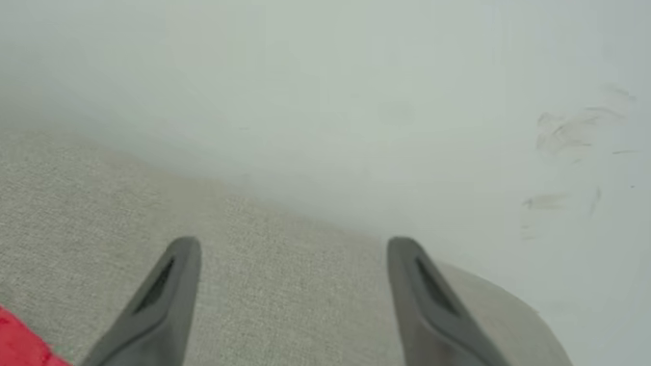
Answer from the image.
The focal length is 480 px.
Input: For the surface at (524, 277) and the surface at (37, 65), which is farther from the camera? Answer in JSON.
Output: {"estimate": "surface at (524, 277)"}
Input: Distance of the surface at (300, 221) from camera < 110 centimetres? Answer in JSON.
Output: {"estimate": true}
Input: Depth reading at the surface at (82, 200)? [cm] Answer in JSON.
Output: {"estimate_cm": 33.7}
Input: Determine the distance from the surface at (300, 221) to the surface at (37, 65). [cm] Answer in JSON.
Output: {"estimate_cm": 39.3}
Input: What distance is there between the surface at (82, 200) and the surface at (524, 277)? [cm] Answer in JSON.
Output: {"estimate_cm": 56.4}
Input: Which is the far one, the surface at (135, 334) or the surface at (30, 249)? Answer in JSON.
Output: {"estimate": "surface at (30, 249)"}
